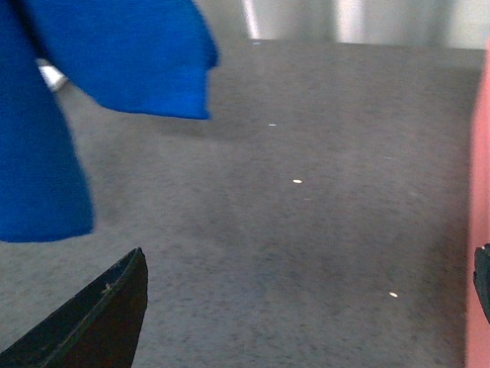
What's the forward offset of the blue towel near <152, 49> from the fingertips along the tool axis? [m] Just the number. 0.19
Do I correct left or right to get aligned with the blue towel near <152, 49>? left
